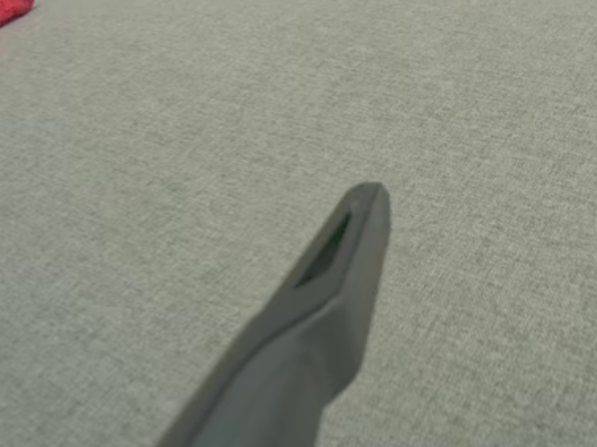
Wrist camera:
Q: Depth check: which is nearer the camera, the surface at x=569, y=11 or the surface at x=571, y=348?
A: The surface at x=571, y=348.
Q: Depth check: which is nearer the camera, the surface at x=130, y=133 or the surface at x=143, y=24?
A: The surface at x=130, y=133.
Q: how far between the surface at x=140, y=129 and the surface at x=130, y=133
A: 4 millimeters.
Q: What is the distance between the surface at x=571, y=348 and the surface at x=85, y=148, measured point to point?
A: 211 millimeters.
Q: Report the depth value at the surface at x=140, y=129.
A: 288 millimeters.
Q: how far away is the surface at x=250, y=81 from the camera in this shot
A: 290 millimeters.
